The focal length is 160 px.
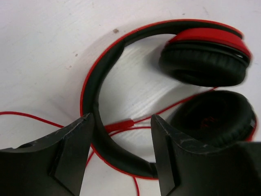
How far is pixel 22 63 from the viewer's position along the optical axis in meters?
0.176

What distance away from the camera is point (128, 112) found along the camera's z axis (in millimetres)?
207

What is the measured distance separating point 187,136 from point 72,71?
0.490ft

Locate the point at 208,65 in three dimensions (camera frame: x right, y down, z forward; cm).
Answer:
(7.2, -3.0, 14.2)

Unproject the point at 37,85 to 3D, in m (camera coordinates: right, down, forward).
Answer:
(-0.103, -0.016, 0.182)

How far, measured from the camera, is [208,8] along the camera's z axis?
8.38 inches

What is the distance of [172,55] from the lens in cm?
15.6

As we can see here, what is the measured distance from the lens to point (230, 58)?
138mm

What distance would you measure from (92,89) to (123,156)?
0.080m

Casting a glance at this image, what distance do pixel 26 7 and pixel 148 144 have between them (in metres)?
0.217

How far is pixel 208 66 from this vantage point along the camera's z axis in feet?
0.468

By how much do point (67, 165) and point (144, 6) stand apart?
19.3 centimetres

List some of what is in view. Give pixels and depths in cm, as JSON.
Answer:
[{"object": "headband", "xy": [93, 83], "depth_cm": 16.3}]

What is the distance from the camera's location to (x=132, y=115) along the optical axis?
0.209m

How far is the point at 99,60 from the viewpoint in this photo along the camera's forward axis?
162 millimetres

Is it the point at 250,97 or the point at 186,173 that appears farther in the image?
the point at 250,97

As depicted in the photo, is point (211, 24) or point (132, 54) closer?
point (211, 24)

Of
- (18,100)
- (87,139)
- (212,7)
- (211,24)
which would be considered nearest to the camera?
(87,139)
